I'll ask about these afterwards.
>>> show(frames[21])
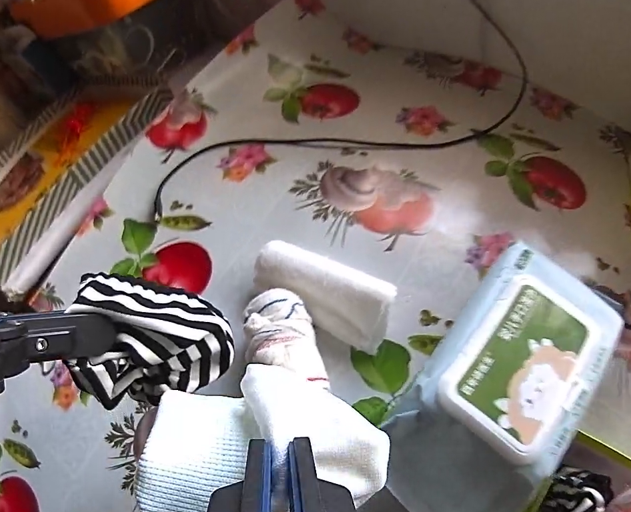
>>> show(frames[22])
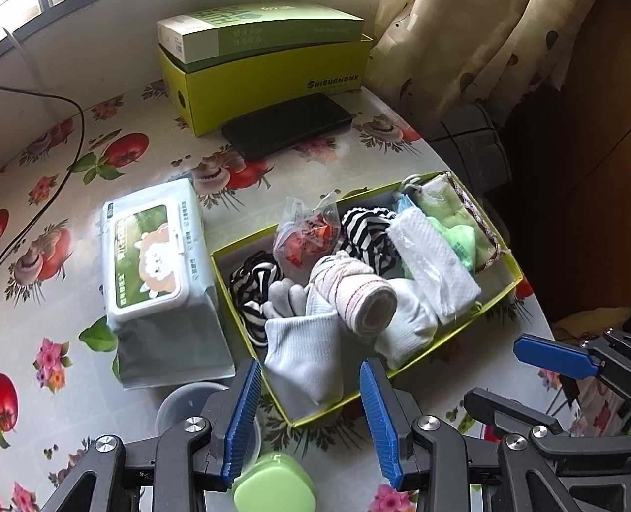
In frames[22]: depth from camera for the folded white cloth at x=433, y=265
approx. 25.1 cm

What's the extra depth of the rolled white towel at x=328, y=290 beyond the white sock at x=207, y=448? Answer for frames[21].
approx. 14.6 cm

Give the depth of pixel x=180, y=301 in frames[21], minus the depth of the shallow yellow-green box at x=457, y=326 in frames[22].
-5.8 cm

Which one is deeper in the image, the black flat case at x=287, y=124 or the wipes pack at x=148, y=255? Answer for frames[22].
the black flat case

